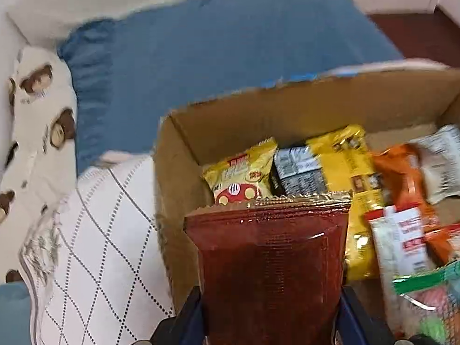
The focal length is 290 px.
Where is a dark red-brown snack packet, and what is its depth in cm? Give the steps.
Location: (269, 256)
Opposite edges: (202, 296), (341, 284)
Span in pixels = sqrt((341 - 202)^2 + (296 - 284)^2) = 140 px
Real span: about 5.4 cm
Distance from the camera = focal length * real span / span in pixels = 290 * 5.4 / 140 = 11.2 cm
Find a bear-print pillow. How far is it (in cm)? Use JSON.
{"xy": [39, 174], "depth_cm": 71.8}
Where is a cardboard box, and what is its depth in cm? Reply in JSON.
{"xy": [399, 107], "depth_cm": 27.4}
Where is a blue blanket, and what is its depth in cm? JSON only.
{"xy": [272, 27], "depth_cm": 84.7}
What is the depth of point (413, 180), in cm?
25.4
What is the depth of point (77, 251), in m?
0.296
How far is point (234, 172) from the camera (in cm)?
24.8
